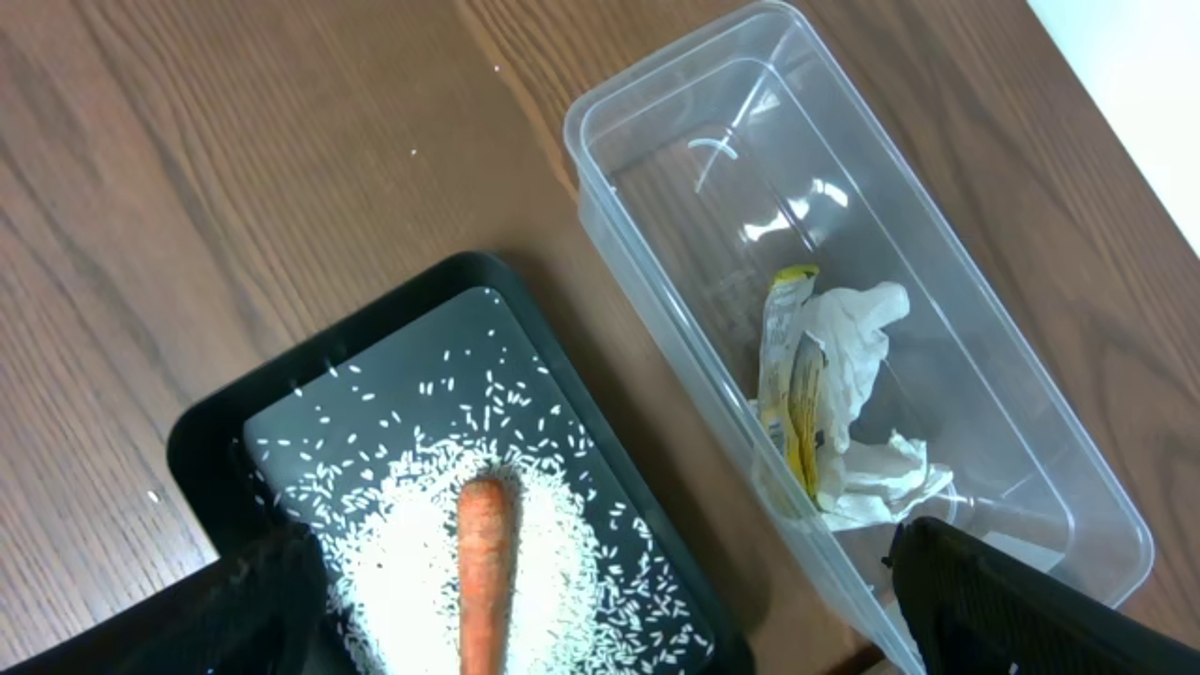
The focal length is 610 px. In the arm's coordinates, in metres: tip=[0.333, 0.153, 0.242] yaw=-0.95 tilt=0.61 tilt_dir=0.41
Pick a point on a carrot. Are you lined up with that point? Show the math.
Carrot: pixel (484, 514)
Spot straight below the gripper: (535, 460)
Error right in the picture: about -0.026 m
Error up in the picture: about -0.026 m
Picture right, in the arm's axes = (cos(yaw), sin(yaw)) = (cos(-0.95), sin(-0.95)) = (0.582, -0.813)
Picture up, in the arm's axes = (-sin(yaw), cos(yaw)) = (0.813, 0.582)
Move = error right * picture right + error up * picture up = -0.026 * (0.582, -0.813) + (-0.026) * (0.813, 0.582) = (-0.036, 0.006) m
Target = tip + move = (0.333, 0.153) + (-0.036, 0.006) = (0.297, 0.159) m
Distance to move = sqrt((-0.036)^2 + 0.006^2) = 0.036 m
Lined up (within 0.02 m)? 0.036 >= 0.02, so no
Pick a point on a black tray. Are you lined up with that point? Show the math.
Black tray: pixel (214, 458)
Spot straight below the gripper: (535, 460)
Error right in the picture: about -0.166 m
Error up in the picture: about 0.001 m
Picture right, in the arm's axes = (cos(yaw), sin(yaw)) = (cos(-0.95), sin(-0.95)) = (0.582, -0.813)
Picture up, in the arm's axes = (-sin(yaw), cos(yaw)) = (0.813, 0.582)
Move = error right * picture right + error up * picture up = -0.166 * (0.582, -0.813) + 0.001 * (0.813, 0.582) = (-0.096, 0.136) m
Target = tip + move = (0.333, 0.153) + (-0.096, 0.136) = (0.237, 0.289) m
Distance to move = sqrt((-0.096)^2 + 0.136^2) = 0.166 m
Lined up (within 0.02 m)? 0.166 >= 0.02, so no
